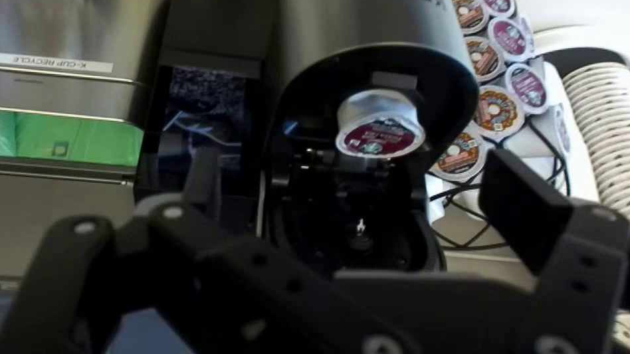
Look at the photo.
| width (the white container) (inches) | 1.8 |
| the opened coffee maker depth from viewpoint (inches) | 10.5 |
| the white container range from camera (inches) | 10.8 |
